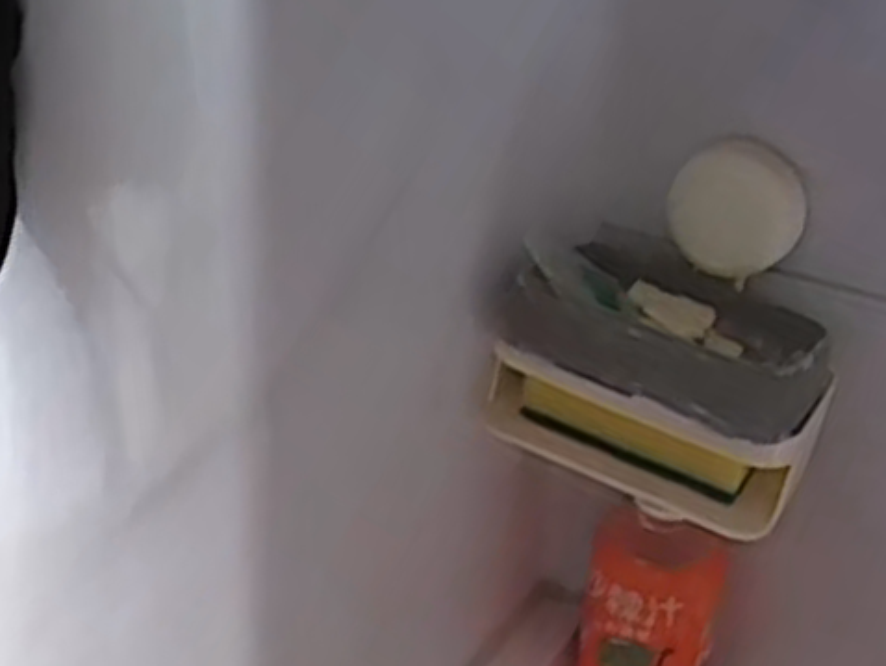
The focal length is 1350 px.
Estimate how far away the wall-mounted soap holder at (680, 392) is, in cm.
56.4
